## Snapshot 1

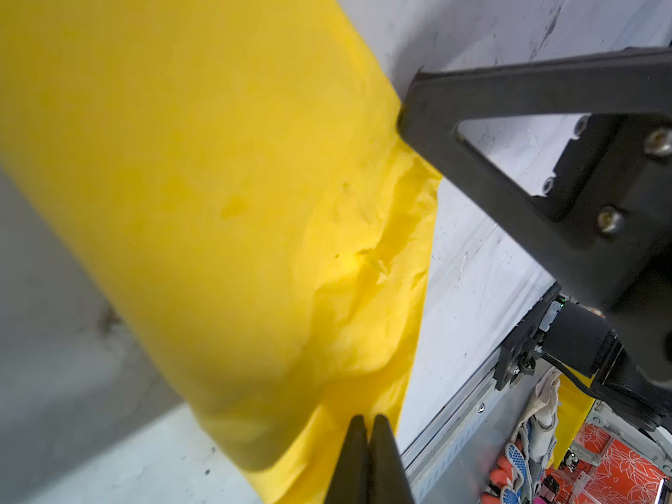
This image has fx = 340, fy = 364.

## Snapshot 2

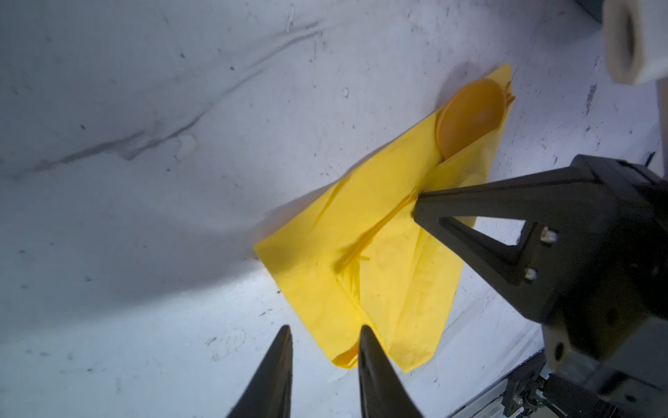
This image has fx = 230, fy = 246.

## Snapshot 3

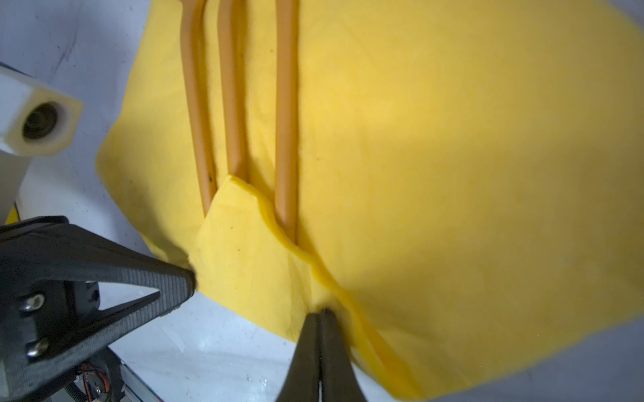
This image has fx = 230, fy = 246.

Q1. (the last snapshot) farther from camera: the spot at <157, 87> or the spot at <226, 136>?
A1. The spot at <157, 87>.

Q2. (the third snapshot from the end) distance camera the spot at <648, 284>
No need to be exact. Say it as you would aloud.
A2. Eighty-two millimetres.

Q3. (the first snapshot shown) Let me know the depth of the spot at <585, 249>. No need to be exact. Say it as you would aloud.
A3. Eighty-nine millimetres.

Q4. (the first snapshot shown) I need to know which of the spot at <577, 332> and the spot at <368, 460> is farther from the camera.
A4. The spot at <577, 332>.

